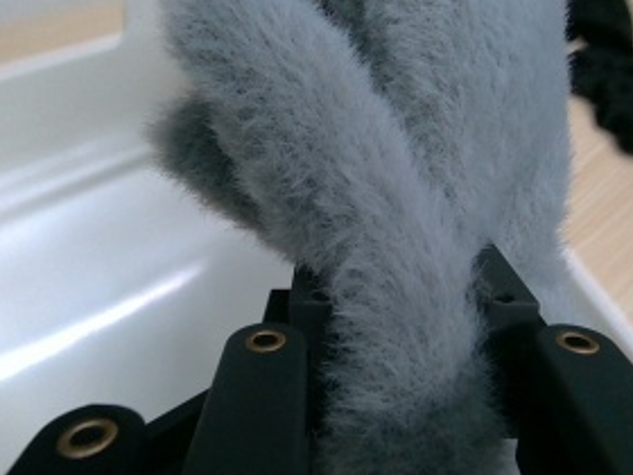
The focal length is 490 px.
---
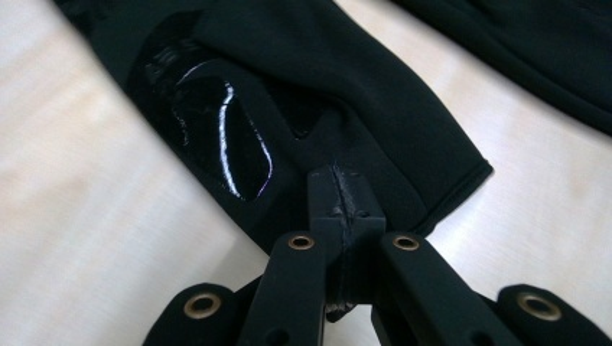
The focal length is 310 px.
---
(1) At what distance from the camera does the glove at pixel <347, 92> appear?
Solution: 116 mm
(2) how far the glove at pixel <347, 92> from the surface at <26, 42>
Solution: 128 mm
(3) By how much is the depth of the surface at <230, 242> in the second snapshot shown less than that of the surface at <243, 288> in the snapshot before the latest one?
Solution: 130 mm
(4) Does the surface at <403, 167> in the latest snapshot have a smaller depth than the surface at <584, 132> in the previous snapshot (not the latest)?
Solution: yes
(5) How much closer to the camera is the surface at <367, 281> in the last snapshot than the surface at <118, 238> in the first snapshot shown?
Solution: 155 mm
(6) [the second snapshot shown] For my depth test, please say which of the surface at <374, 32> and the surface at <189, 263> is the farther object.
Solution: the surface at <374, 32>
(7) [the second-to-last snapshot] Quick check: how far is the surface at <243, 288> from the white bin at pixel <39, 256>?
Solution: 88 mm
